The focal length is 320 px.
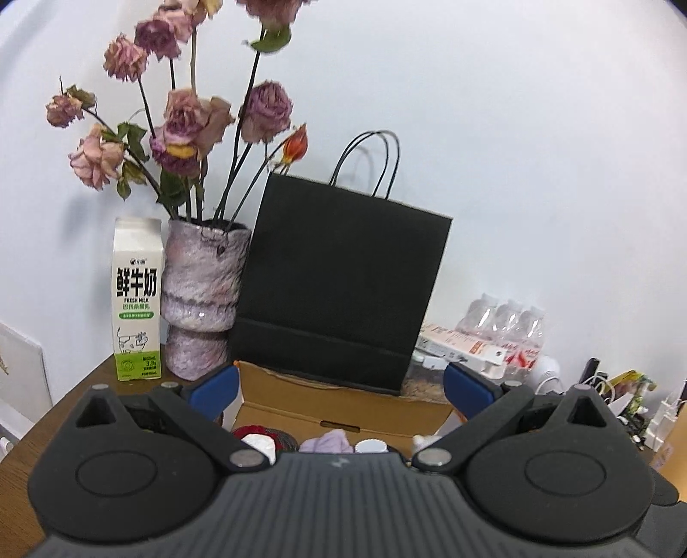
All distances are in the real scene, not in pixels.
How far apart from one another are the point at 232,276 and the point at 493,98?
21.72 inches

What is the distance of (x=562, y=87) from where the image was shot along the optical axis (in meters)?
0.464

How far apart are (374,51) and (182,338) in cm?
56.8

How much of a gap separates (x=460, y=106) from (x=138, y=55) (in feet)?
1.690

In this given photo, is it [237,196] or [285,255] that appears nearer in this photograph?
[285,255]

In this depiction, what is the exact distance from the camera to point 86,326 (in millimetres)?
532

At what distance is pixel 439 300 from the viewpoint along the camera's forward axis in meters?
0.561

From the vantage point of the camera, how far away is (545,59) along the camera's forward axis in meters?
0.449

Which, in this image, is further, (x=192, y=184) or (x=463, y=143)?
(x=463, y=143)

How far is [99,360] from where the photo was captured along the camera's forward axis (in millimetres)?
551

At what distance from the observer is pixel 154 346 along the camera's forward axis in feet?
1.327

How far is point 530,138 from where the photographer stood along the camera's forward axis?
1.619 feet

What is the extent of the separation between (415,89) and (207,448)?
57.8 centimetres

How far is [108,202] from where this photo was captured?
48.0 centimetres

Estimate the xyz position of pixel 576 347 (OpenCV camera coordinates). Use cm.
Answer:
(56.2, 14.6, 60.7)

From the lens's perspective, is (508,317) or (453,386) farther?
(508,317)

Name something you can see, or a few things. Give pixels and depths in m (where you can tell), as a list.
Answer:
- black paper bag (344, 292): 0.428 m
- white bottle cap (372, 447)
- open cardboard box (344, 408): 0.433 m
- milk carton (137, 301): 0.371 m
- purple cloth (331, 442): 0.319 m

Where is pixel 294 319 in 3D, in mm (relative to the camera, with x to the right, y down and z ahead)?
(-64, 45, 433)
